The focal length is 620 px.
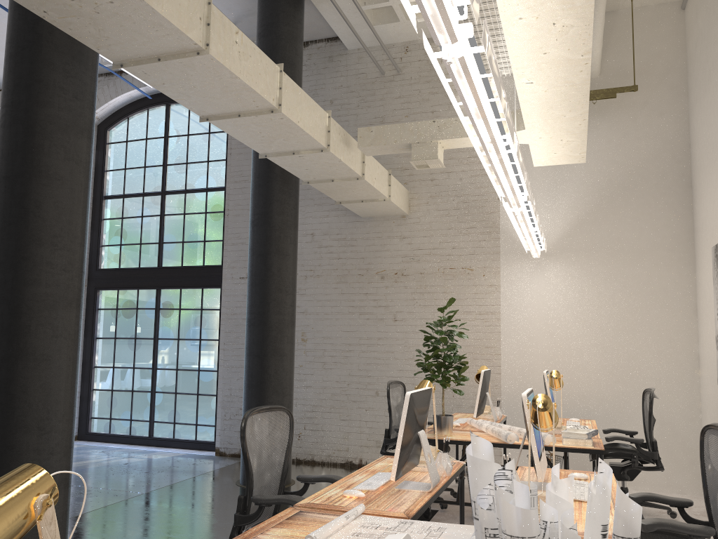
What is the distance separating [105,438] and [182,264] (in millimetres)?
2738

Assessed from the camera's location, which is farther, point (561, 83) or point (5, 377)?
point (561, 83)

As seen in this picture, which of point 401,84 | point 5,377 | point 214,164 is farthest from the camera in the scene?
point 214,164

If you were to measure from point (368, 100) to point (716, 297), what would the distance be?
4.56 metres

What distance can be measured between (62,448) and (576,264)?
532 cm

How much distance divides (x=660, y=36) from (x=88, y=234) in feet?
26.4

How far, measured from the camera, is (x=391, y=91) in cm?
775

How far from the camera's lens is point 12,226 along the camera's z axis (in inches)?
139

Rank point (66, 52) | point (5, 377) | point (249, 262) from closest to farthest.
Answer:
point (5, 377) < point (66, 52) < point (249, 262)

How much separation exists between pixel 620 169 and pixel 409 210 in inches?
94.1

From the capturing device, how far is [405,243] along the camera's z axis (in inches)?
294

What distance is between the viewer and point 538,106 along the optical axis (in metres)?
4.31

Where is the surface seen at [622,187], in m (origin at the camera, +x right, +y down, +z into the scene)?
(2.85, -0.99, 6.74)

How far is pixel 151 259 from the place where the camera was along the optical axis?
29.7 ft

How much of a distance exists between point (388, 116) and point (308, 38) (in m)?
1.59

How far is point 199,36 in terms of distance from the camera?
3323 mm

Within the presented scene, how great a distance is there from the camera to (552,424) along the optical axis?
265cm

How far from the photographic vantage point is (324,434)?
24.8 ft

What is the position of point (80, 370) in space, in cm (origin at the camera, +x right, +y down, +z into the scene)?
(-409, 134, 915)

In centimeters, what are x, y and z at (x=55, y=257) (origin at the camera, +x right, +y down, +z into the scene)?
(-176, -12, 360)

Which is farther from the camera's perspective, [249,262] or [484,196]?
[484,196]

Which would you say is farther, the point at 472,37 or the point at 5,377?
the point at 5,377

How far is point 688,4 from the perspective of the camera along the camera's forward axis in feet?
21.3
